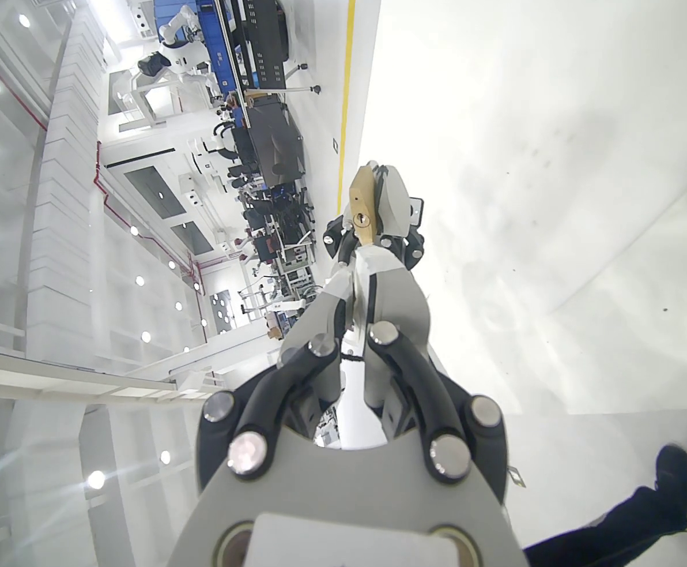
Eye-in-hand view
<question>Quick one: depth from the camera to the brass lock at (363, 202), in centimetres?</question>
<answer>17.4 cm.</answer>
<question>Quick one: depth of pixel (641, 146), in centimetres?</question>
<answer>18.4 cm.</answer>
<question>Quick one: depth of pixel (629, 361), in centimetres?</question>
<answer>25.6 cm.</answer>
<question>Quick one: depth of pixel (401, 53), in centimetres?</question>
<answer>36.7 cm.</answer>
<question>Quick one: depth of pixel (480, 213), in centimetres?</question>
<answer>35.6 cm.</answer>
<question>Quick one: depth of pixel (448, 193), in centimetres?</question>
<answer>39.4 cm.</answer>
